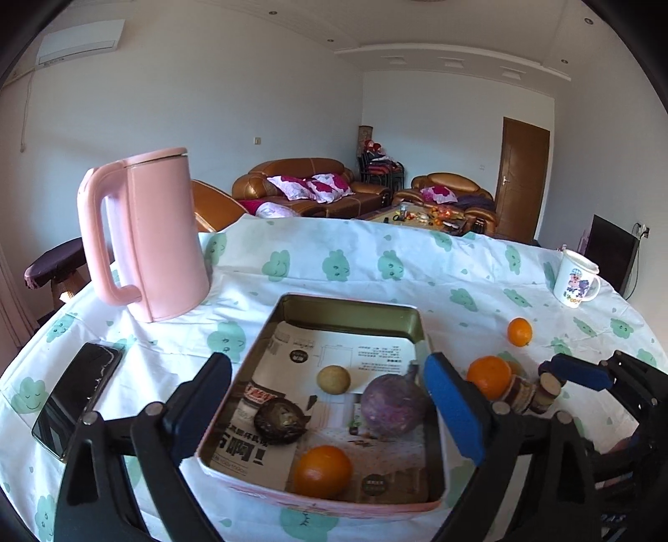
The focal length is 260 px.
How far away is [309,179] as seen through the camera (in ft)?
9.35

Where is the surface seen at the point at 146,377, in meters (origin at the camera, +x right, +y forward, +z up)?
(-0.180, 0.195, -0.092)

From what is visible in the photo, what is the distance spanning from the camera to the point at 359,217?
2.26 metres

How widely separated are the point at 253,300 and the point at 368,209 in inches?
117.61

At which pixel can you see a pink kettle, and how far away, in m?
(146, 233), 0.239 m

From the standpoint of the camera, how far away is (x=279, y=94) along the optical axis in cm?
248.0

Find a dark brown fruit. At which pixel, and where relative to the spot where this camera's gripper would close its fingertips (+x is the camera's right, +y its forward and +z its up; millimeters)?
(278, 420), offset (-34, 30, -61)

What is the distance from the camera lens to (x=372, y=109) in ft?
12.72

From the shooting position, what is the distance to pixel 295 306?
0.28m

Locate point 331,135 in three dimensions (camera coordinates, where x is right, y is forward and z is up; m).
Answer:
(0.074, 3.515, 2.351)

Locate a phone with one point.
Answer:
(77, 397)

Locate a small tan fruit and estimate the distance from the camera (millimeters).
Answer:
(332, 378), 201 millimeters

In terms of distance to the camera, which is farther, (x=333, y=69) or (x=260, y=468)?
(x=333, y=69)

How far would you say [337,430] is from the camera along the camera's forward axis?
0.18m

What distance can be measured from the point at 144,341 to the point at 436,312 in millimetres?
374

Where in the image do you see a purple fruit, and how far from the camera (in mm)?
[393, 410], 155 mm

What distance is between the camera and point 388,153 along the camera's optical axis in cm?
408.5

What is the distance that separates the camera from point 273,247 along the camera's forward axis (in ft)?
1.35

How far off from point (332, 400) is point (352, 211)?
107.82 inches

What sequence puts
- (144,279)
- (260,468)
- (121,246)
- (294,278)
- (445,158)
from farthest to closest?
(445,158), (294,278), (144,279), (121,246), (260,468)

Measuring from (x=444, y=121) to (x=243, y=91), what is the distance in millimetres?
3234

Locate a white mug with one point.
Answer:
(574, 279)

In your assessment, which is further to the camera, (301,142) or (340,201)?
(301,142)
